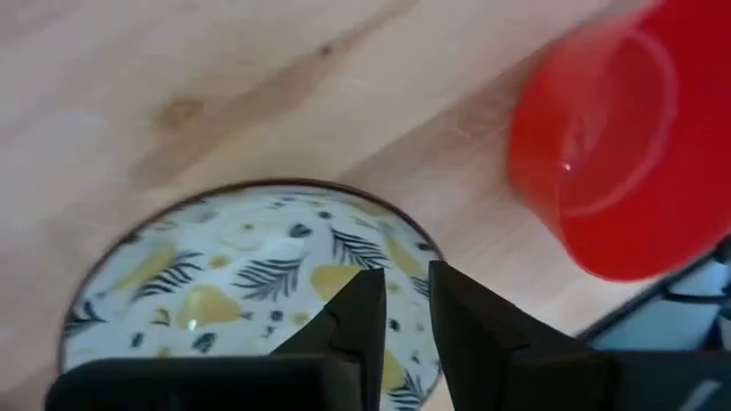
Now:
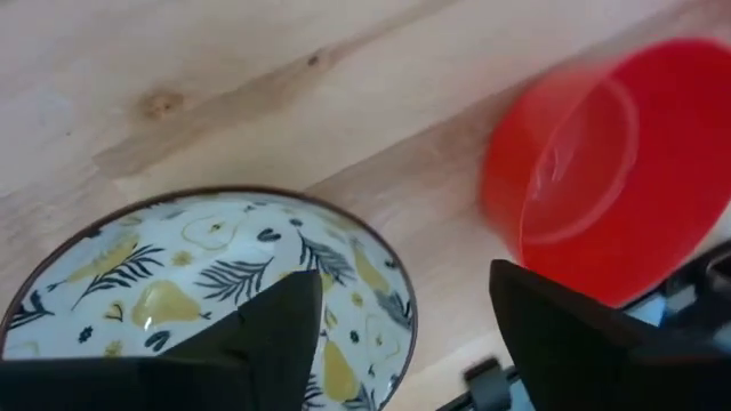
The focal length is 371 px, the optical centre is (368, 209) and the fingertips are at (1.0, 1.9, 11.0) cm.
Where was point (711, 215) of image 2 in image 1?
out of view
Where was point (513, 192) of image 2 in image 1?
[542, 165]
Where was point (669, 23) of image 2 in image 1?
out of view
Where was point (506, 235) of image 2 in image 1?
[539, 211]
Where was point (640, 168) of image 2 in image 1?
[682, 122]
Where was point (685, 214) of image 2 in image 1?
out of view
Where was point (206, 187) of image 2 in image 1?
[235, 184]
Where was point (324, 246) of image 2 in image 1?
[355, 237]
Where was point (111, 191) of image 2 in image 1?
[147, 199]
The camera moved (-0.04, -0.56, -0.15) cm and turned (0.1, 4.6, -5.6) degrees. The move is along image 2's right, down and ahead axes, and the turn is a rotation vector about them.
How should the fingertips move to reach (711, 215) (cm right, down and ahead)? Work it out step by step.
Same point in image 1: out of view, so can't triangulate
Estimated depth ≈ 17.5 cm
Right of the camera ≈ 16.4 cm
Down from the camera ≈ 0.3 cm
Offset = (right, down, depth) - fingertips = (16.4, 0.3, 17.5) - (1.0, 1.9, 11.0) = (15.4, -1.6, 6.5) cm
If I closed now, would that point be between the fingertips? no
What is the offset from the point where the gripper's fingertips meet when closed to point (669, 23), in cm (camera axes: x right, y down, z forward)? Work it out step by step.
Same point in image 1: out of view, so can't triangulate
Estimated depth ≈ 18.2 cm
Right of the camera ≈ 15.0 cm
Down from the camera ≈ -9.3 cm
Offset = (right, down, depth) - fingertips = (15.0, -9.3, 18.2) - (1.0, 1.9, 11.0) = (14.0, -11.2, 7.2) cm
If I closed now, would that point be between the fingertips? no
